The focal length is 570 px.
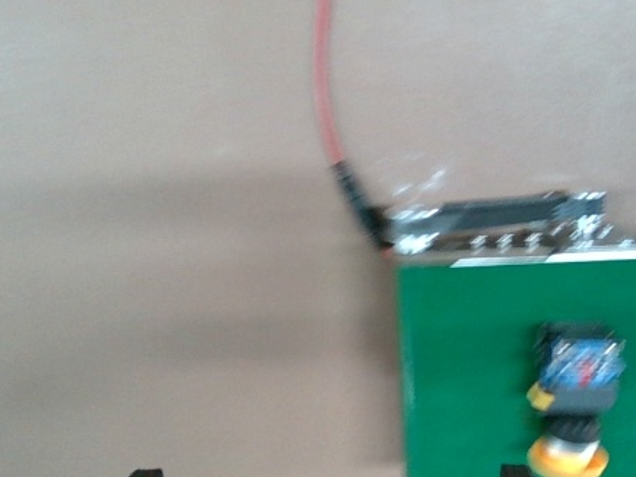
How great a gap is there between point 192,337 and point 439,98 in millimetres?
223

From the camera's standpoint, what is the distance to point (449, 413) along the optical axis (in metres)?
0.312

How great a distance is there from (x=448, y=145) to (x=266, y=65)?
0.385 feet

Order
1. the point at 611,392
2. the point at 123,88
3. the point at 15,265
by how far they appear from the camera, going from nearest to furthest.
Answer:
the point at 611,392, the point at 123,88, the point at 15,265

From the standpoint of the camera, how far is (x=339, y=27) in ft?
1.089

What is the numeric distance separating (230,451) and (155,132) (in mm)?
225

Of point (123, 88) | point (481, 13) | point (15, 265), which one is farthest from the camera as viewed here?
point (15, 265)

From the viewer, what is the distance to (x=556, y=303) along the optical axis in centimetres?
29.0

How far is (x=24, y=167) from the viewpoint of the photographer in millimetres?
370

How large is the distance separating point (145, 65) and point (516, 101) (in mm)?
221

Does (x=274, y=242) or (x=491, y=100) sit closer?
(x=491, y=100)

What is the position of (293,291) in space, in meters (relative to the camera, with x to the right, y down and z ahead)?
(-0.016, 0.035, 0.374)

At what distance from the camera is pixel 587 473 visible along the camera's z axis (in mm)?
298

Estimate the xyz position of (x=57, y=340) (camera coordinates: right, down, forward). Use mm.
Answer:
(-176, 69, 397)

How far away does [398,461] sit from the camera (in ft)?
1.303

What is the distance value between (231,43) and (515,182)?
18.8 centimetres

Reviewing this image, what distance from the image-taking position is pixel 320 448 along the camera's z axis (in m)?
0.400

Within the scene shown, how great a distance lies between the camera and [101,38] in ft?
1.137

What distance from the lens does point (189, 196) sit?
0.365 m

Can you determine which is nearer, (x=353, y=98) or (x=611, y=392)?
(x=611, y=392)

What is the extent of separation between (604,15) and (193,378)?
34.5 cm

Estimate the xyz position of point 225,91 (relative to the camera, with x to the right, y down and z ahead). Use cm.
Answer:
(-5.4, -8.7, 34.7)

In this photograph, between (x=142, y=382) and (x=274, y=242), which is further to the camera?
(x=142, y=382)
